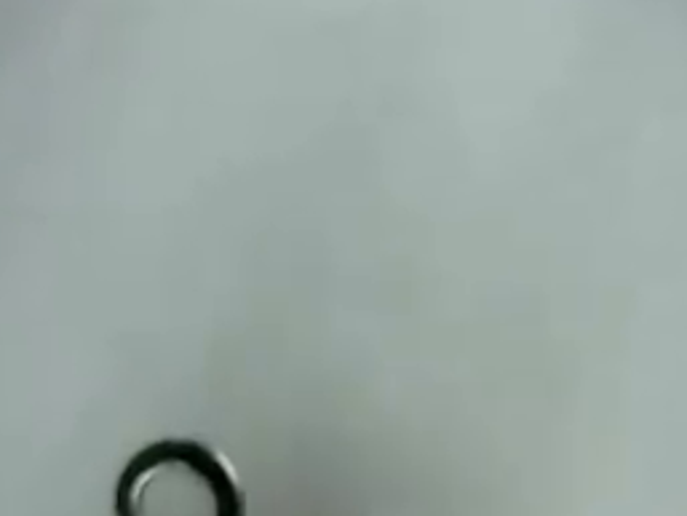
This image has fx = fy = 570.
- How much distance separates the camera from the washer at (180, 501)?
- 131 mm from the camera.
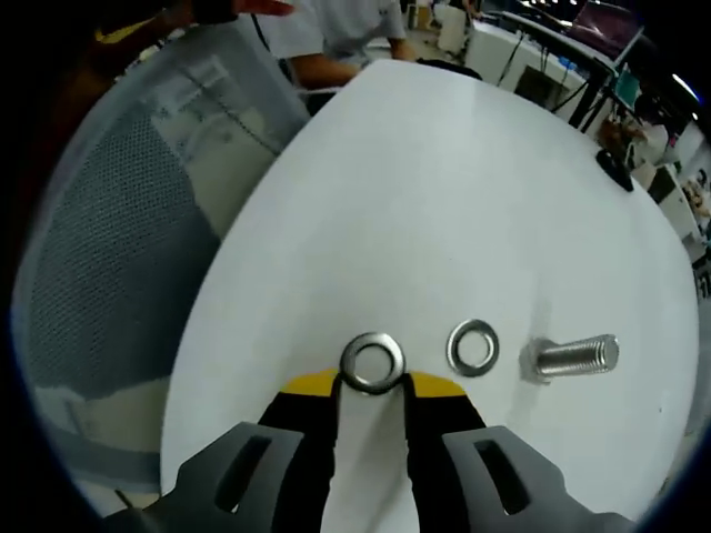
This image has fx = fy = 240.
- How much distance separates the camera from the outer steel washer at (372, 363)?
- 124 mm from the camera.
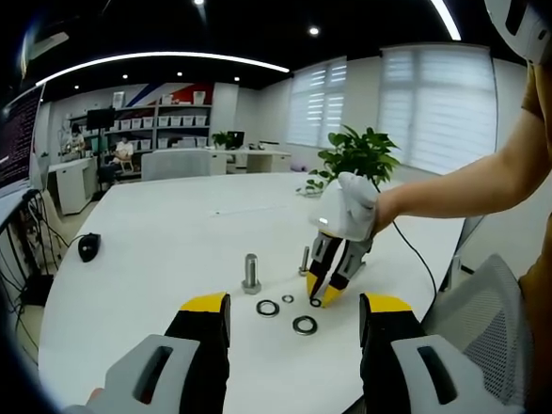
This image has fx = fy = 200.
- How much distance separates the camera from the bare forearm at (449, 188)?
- 207 mm from the camera.
